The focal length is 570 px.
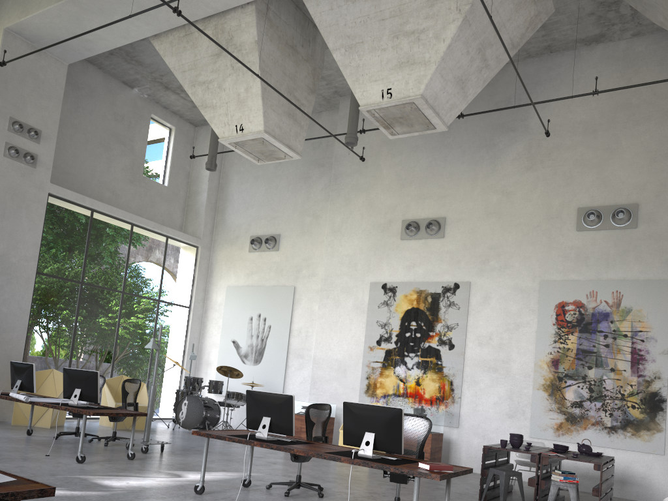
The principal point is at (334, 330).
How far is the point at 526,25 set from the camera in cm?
927

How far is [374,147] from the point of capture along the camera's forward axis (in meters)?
13.6

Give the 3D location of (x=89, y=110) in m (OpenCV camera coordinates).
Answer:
(-5.97, -5.35, 13.96)

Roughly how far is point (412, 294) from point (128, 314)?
80.2ft

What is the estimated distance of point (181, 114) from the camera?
1620cm

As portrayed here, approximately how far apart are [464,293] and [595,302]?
2530 millimetres

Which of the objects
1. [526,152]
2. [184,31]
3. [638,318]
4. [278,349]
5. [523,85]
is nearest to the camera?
[523,85]

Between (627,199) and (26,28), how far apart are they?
12.1m

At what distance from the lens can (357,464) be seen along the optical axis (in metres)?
5.62

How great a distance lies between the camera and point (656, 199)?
1030 centimetres

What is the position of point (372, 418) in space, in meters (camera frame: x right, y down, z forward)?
(0.40, 0.92, 5.97)

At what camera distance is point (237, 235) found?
16.1 meters

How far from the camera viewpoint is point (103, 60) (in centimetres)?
1375

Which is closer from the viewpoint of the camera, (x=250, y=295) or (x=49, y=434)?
(x=49, y=434)

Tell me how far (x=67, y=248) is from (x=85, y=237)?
3.94ft

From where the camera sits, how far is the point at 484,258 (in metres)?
11.8

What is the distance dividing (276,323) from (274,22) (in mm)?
7060

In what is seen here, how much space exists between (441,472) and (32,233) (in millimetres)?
10487

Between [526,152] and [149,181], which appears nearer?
[526,152]

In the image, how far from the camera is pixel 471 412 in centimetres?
1152

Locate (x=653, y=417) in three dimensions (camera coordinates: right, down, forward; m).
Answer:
(5.50, 1.51, 9.84)

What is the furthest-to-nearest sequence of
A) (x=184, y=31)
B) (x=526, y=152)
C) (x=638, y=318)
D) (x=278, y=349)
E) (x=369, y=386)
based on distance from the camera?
(x=278, y=349), (x=369, y=386), (x=526, y=152), (x=184, y=31), (x=638, y=318)

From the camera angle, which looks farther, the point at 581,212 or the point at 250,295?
the point at 250,295
